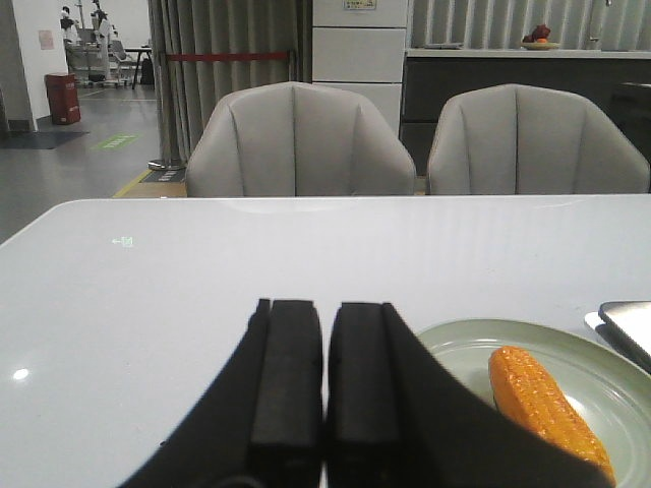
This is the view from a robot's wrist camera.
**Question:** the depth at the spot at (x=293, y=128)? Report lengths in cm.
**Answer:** 114.4

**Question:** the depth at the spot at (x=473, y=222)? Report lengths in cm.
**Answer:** 76.7

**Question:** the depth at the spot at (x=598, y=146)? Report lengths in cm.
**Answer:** 111.9

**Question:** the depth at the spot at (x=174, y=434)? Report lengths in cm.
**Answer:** 7.0

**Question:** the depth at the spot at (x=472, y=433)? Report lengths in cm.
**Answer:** 6.7

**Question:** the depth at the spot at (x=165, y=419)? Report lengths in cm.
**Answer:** 36.8

